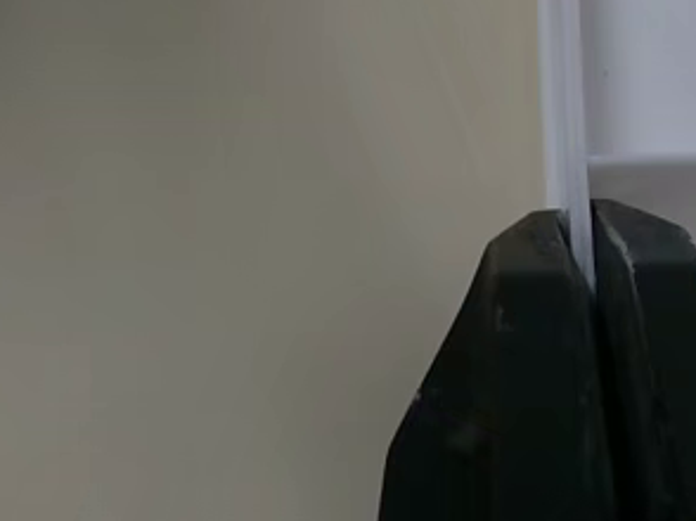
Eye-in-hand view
> Give me the range from the camera to pixel 673,41. Roughly is fine. Write numbers in words.
one hundred twenty-two millimetres
> How far is pixel 680,429 from pixel 630,354? Roughly is fine. Write numbers in words.
seven millimetres
> How far does the camera sit from pixel 666,13? Roughly is fine. Write numbers in words.
one hundred twenty-three millimetres
> Is pixel 424,429 less than 30 millimetres from the camera? Return a boolean.
false
